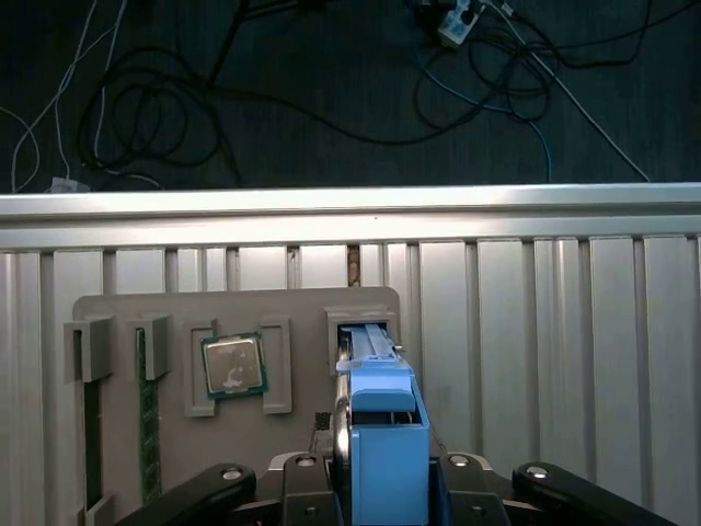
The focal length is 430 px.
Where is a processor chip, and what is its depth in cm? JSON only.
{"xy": [234, 369], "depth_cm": 26.3}
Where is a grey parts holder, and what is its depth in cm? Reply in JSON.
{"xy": [246, 430], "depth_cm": 27.3}
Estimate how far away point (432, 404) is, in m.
0.285
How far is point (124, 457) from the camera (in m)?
0.268
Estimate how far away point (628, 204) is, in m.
0.301
